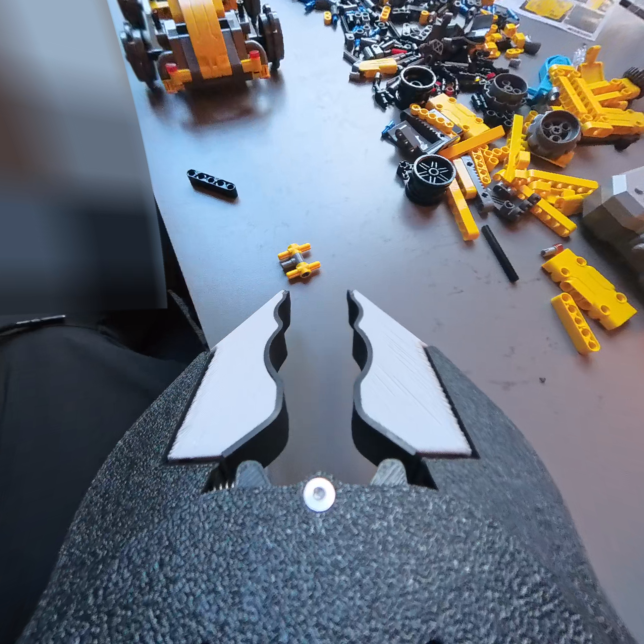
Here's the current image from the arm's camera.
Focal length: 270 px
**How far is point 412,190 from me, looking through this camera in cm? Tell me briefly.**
It's about 20.2 cm away.

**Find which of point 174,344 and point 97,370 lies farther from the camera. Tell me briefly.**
Point 174,344 is farther.

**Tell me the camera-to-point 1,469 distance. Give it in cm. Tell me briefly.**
Point 1,469 sits about 20.5 cm away.

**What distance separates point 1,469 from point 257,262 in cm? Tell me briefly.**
Somewhere around 25.1 cm.

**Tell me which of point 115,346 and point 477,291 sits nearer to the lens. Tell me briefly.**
It's point 477,291.

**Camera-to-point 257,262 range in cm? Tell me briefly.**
18.4 cm from the camera.

